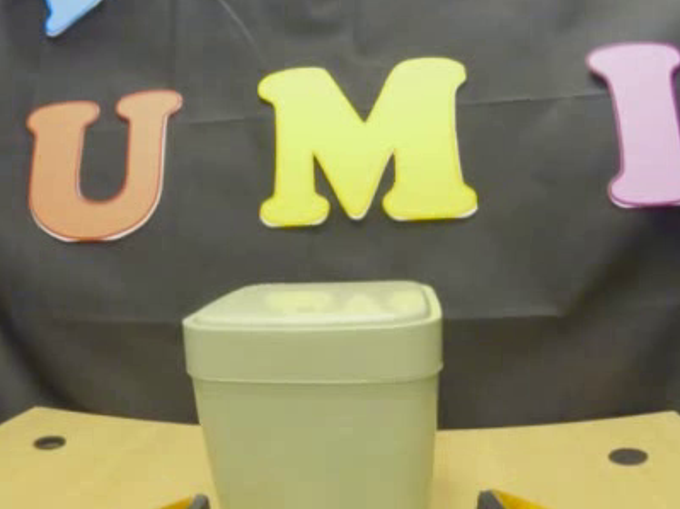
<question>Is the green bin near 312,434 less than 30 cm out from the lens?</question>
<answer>no</answer>
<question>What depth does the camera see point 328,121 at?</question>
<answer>86.6 cm</answer>
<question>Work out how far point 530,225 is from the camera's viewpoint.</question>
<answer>78.8 cm</answer>
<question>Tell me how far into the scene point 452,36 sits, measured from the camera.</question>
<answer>82.0 cm</answer>
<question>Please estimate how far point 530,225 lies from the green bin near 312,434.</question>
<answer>54.8 cm</answer>
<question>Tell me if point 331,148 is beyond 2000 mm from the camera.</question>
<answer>no</answer>
